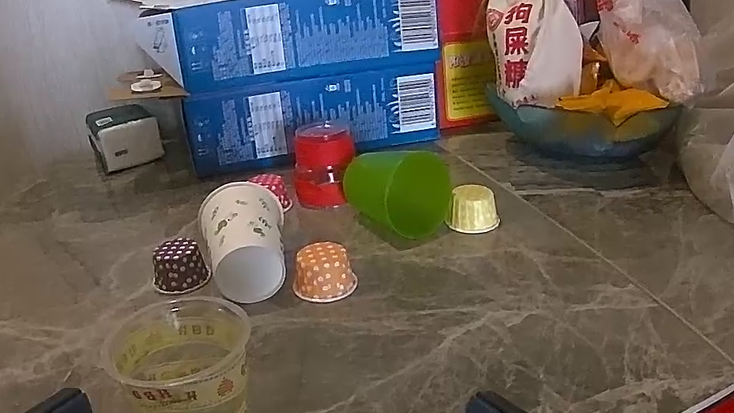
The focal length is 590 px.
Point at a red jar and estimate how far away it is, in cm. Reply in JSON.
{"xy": [323, 149], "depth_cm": 55.4}
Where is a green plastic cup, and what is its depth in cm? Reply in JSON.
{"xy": [401, 191], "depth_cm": 48.0}
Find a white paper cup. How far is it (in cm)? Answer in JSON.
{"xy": [240, 216], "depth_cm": 43.7}
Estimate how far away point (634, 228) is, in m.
0.455
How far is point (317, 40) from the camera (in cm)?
63.6
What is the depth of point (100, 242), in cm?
57.7
